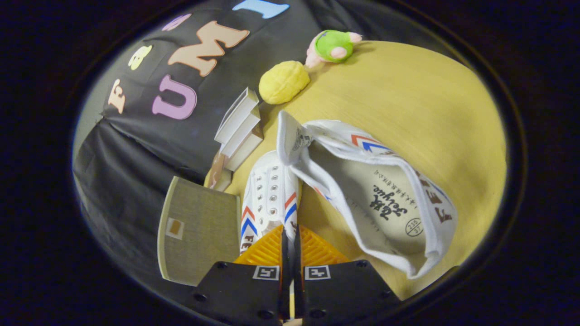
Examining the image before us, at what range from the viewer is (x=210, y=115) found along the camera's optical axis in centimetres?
75.2

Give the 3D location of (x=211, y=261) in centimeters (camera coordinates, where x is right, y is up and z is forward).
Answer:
(-14.7, -18.8, 18.3)

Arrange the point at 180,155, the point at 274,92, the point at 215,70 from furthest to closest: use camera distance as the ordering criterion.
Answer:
the point at 180,155 → the point at 215,70 → the point at 274,92

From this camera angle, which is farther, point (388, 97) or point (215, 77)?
point (215, 77)

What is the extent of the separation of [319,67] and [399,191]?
1.630 feet

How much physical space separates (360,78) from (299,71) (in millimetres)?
175

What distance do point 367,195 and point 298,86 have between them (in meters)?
0.368

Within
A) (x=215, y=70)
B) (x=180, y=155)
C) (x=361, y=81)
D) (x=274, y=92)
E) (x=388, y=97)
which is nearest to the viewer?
(x=388, y=97)

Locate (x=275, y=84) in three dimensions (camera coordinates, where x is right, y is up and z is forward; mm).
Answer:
(-49, 256, 334)

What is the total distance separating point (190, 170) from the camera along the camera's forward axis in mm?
912

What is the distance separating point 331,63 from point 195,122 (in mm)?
845

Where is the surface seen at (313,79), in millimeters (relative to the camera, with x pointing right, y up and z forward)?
(58, 309, 368)

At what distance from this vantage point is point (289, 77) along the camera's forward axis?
1.054 ft

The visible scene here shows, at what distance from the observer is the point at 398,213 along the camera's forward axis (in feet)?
0.338

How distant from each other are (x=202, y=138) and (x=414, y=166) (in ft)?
3.475

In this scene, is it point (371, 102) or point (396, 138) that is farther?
point (371, 102)

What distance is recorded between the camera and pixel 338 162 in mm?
169

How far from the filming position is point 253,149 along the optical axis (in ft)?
1.391

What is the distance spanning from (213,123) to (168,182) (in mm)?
544

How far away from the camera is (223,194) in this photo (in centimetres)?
32.3

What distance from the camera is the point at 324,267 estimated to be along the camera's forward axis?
65 mm

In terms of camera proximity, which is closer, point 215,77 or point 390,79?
point 390,79

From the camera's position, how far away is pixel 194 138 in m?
0.819
